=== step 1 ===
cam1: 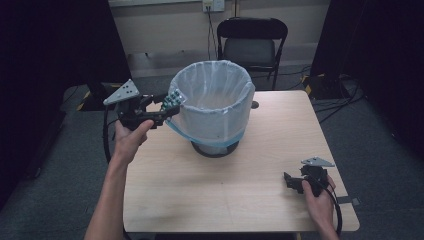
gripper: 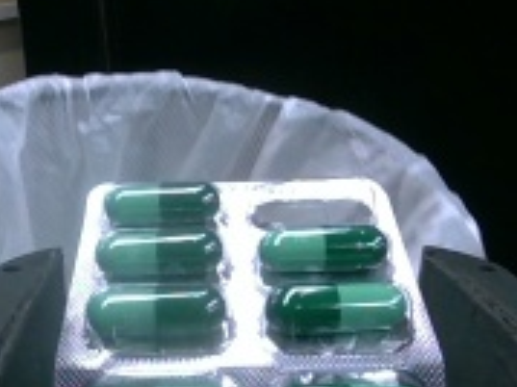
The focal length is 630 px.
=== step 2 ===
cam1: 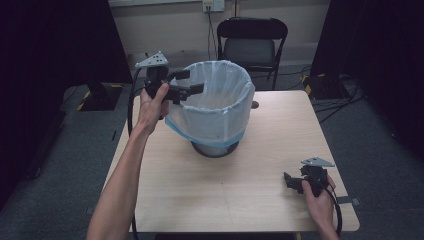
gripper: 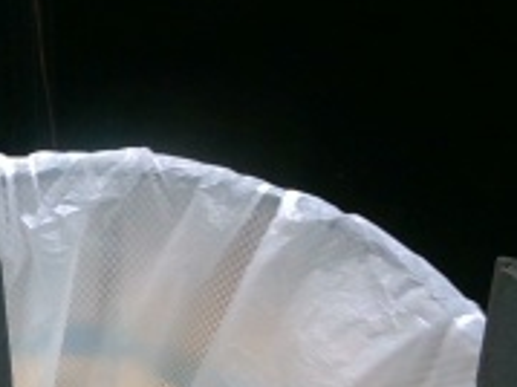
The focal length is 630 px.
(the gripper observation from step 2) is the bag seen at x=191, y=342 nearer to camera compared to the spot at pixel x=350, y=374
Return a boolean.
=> false
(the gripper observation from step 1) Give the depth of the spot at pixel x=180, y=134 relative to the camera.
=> ~13.1 in
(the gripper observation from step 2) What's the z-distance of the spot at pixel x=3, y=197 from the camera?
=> ~9.5 in
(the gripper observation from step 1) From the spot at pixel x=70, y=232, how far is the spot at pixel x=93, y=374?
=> ~10.2 in
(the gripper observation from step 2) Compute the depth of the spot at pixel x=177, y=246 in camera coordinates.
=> ~10.5 in
